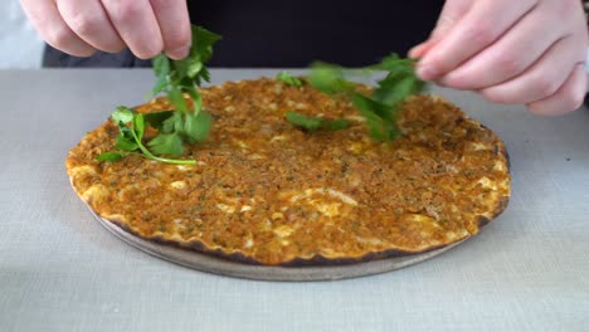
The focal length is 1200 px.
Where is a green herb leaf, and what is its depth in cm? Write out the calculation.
Location: (380, 96)
Edges: (310, 76), (419, 92)
Apparent span = √((419 - 310)² + (92 - 76)²) = 110 px
Actual span ≈ 6.4 cm
Depth = focal length · actual span / apparent span = 1200 · 6.4 / 110 = 69.8 cm
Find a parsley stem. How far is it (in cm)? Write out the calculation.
Location: (159, 159)
Edges: (131, 132), (194, 164)
Apparent span = √((194 - 131)² + (164 - 132)²) = 71 px
Actual span ≈ 4.1 cm
Depth = focal length · actual span / apparent span = 1200 · 4.1 / 71 = 69.3 cm
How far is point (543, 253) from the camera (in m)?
0.654
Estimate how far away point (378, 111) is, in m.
0.700
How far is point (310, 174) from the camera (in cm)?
68.2
